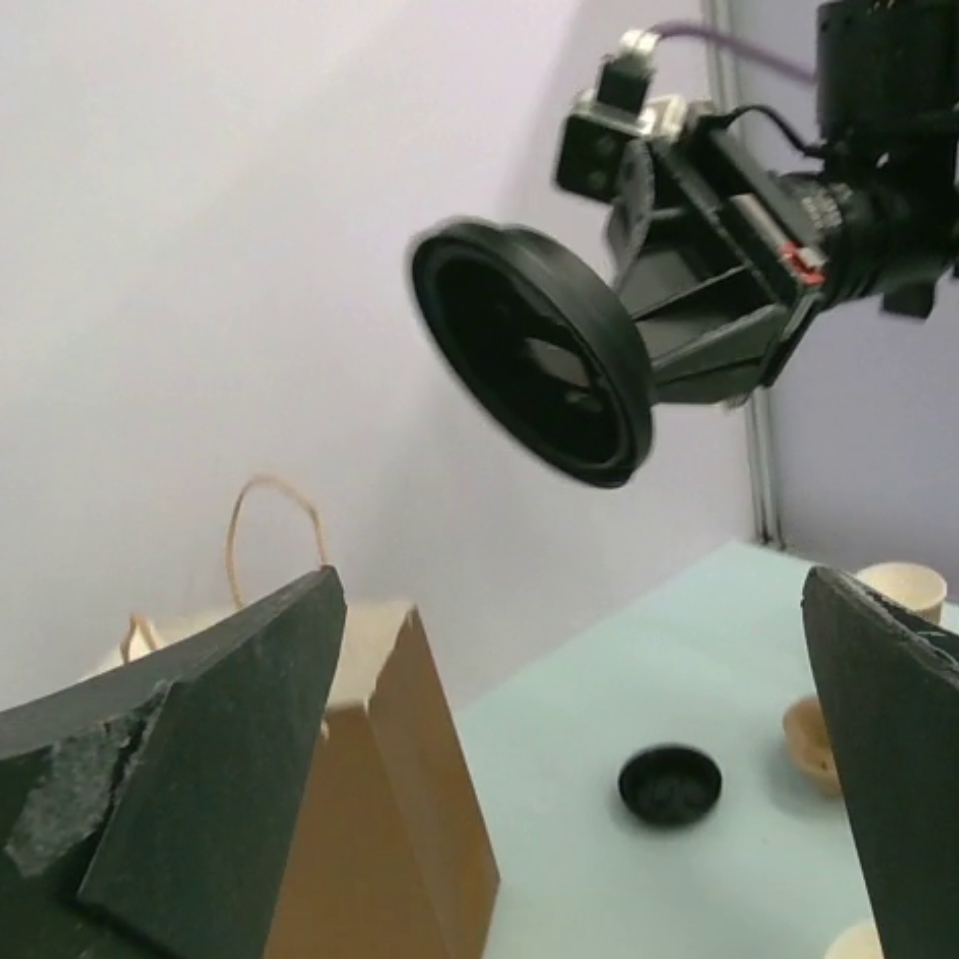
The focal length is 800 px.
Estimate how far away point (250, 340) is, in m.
0.66
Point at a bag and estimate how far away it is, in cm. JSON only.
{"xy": [391, 884], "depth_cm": 50.2}
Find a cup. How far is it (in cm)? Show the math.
Pixel: (909, 584)
Endpoints: (878, 564), (944, 604)
Span in pixels = sqrt((944 - 878)^2 + (604 - 564)^2) = 77 px
True span ≈ 7.8 cm
Distance from the camera = focal length * true span / span in pixels = 800 * 7.8 / 77 = 81.0 cm
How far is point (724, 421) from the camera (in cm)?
107.3
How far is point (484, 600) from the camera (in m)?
0.87
